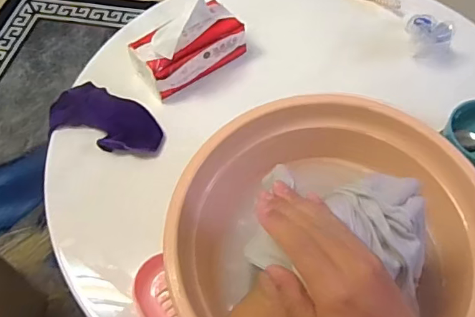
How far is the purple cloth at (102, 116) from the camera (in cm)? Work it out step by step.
Edges: (52, 104), (164, 135)
Physical size ≈ 18.3 cm
Size in pixels = √((164 - 52)² + (135 - 104)²) = 116 px
Focal length ≈ 480 px
Depth = focal length × physical size / size in pixels = 480 × 18.3 / 116 = 75.7 cm
